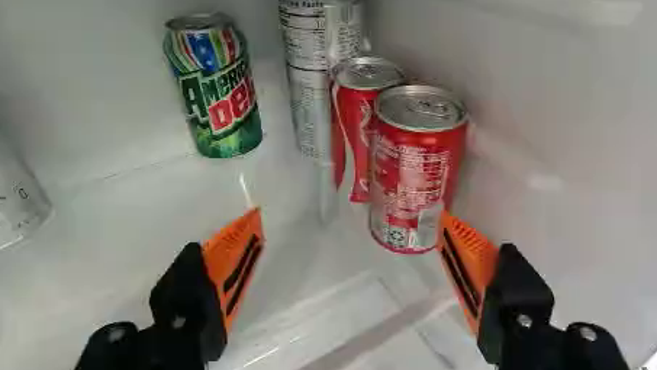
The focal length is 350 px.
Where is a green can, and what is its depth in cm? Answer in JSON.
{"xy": [213, 89], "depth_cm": 28.4}
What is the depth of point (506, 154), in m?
0.20
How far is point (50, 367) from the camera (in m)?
0.32
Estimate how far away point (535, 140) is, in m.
0.18
